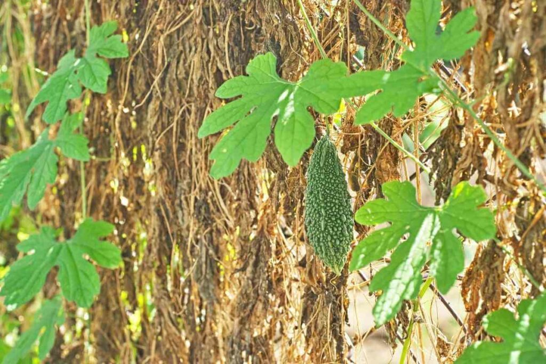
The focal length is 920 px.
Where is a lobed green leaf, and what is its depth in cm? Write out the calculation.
Location: (418, 241)
Opposite edges: (370, 283), (482, 189)
Apparent size = sqrt((482 - 370)^2 + (283 - 189)^2) = 146 px
Physical size ≈ 10.0 cm
Distance = focal length * physical size / apparent size = 920 * 10.0 / 146 = 63.0 cm
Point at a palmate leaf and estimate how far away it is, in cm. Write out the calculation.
Location: (280, 105)
Opposite edges: (200, 136), (382, 71)
Apparent size = sqrt((382 - 200)^2 + (136 - 71)^2) = 193 px
Physical size ≈ 14.2 cm
Distance = focal length * physical size / apparent size = 920 * 14.2 / 193 = 67.7 cm
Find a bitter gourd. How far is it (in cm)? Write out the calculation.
Location: (327, 206)
Opposite edges: (323, 136), (336, 274)
Apparent size = sqrt((336 - 323)^2 + (274 - 136)^2) = 139 px
Physical size ≈ 10.5 cm
Distance = focal length * physical size / apparent size = 920 * 10.5 / 139 = 69.5 cm
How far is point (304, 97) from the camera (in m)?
0.675
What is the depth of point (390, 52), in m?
0.740
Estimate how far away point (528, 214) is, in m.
0.657
